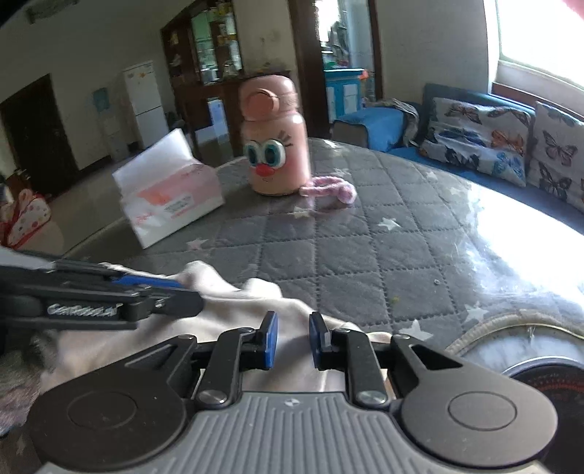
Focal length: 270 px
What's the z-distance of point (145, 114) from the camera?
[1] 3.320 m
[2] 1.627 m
1
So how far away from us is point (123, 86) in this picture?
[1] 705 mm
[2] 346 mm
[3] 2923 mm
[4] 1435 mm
3
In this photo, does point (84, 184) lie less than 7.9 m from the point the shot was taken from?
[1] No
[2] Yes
2
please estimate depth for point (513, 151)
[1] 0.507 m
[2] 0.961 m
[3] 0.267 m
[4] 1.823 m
2
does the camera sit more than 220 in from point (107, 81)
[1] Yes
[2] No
2
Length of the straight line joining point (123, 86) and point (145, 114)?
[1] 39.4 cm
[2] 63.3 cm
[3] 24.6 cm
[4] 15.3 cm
2
